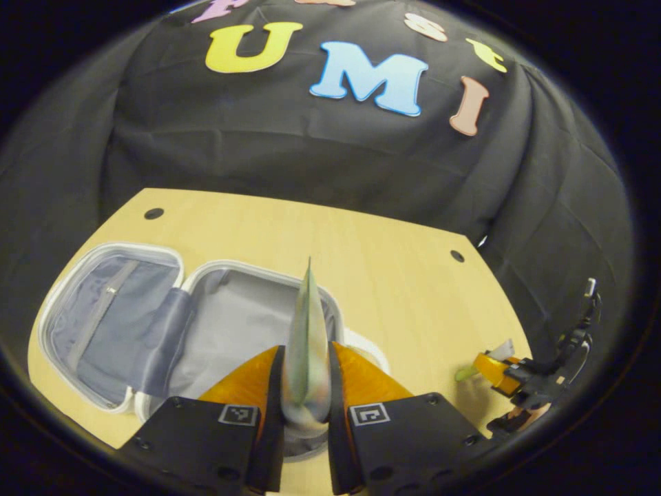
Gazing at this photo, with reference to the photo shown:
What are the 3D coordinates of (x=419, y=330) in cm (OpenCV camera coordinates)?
(18.7, 18.8, 39.8)

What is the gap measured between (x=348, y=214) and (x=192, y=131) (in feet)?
2.346

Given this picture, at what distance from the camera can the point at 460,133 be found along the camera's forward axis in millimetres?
699

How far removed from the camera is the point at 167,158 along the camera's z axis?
0.665 metres

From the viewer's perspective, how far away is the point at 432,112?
2.116 ft

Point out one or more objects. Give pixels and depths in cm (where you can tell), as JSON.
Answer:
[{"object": "wooden table", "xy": [388, 275], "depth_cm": 51.4}, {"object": "small white suitcase", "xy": [106, 403]}, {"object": "pale green tube", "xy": [306, 331]}]

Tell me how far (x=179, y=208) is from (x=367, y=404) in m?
0.671

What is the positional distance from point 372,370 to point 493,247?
1016mm

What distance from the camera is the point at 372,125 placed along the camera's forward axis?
2.254ft

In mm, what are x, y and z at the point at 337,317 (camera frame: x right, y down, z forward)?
(10, 107, 288)

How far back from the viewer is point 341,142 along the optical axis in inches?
28.52

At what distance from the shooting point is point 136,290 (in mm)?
244

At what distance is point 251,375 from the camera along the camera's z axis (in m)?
0.088

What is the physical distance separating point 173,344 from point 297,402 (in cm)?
24.2

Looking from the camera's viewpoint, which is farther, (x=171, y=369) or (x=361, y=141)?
(x=361, y=141)

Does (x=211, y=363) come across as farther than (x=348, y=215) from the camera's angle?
No

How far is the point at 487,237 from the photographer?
860mm

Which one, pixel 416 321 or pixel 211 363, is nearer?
pixel 211 363
